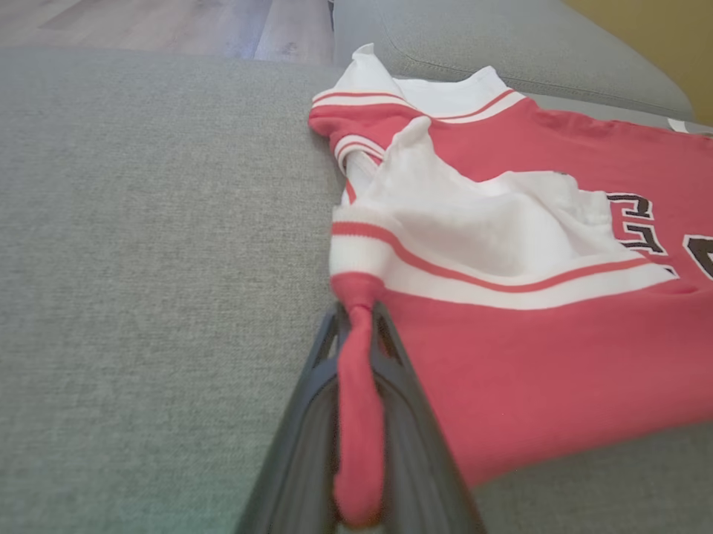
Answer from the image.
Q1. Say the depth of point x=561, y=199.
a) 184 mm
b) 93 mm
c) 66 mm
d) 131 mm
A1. a

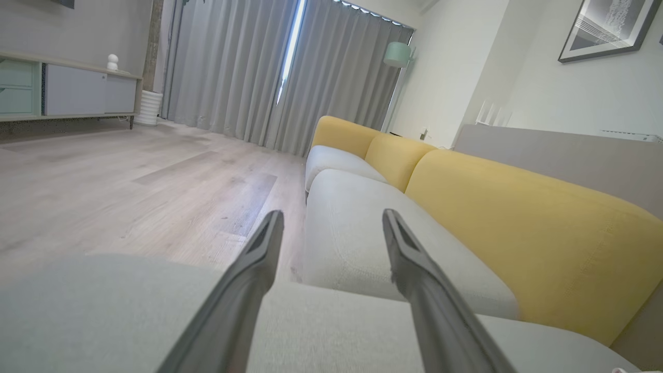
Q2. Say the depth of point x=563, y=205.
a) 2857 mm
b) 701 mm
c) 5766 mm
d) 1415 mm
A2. b

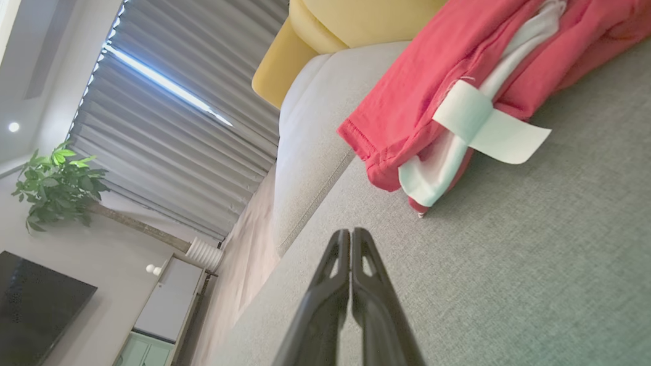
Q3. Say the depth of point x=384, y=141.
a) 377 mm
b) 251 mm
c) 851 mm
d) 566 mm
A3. b

